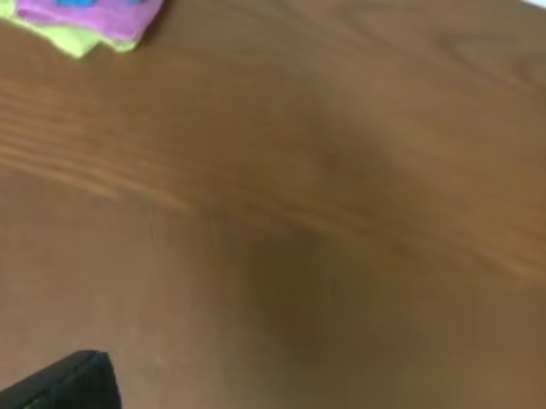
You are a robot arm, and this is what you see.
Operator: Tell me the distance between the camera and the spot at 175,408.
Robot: The spot at 175,408 sits about 0.452 m away.
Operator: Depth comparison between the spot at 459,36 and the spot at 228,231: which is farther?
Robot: That's the spot at 459,36.
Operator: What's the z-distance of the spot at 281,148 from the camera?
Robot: Estimated at 0.545 m.
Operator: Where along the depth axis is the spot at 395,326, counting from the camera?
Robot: Maybe 0.501 m.
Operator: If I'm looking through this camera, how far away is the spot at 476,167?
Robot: Somewhere near 0.578 m.
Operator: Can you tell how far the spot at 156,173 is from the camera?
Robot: Maybe 0.516 m.
